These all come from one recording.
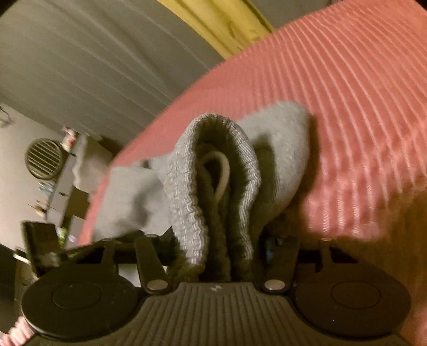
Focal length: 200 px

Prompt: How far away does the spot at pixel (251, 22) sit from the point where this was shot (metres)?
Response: 0.617

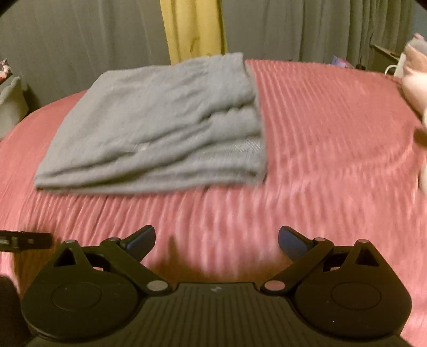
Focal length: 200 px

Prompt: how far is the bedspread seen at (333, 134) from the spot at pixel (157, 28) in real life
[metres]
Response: 0.889

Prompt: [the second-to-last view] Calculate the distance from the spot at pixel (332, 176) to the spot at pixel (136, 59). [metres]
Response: 1.039

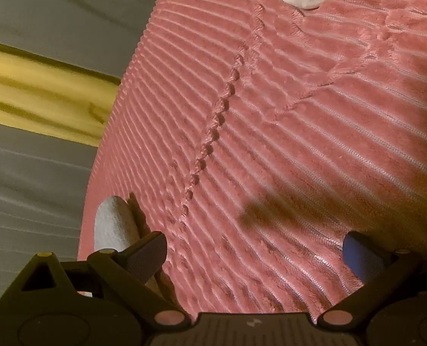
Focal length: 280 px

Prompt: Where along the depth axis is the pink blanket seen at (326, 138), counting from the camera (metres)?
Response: 0.157

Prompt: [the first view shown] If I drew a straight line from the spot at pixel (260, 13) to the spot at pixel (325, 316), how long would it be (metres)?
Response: 0.931

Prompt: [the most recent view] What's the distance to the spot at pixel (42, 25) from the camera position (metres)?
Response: 0.911

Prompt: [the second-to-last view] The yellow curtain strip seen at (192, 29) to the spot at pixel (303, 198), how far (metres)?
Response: 0.881

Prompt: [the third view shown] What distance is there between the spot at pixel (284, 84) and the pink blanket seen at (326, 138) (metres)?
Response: 0.060

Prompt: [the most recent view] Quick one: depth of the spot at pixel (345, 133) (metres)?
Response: 0.146

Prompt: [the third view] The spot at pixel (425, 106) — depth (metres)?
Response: 0.106

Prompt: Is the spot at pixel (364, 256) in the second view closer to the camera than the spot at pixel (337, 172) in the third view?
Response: yes

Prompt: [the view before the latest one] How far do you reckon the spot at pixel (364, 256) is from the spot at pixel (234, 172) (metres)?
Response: 0.163

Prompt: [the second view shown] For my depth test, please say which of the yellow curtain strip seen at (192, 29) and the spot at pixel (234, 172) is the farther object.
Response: yellow curtain strip seen at (192, 29)

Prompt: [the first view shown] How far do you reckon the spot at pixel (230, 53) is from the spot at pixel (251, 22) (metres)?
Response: 0.188

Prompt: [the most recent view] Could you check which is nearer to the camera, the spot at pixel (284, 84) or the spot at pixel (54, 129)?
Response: spot at pixel (284, 84)

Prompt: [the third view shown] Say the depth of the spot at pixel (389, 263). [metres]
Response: 0.078

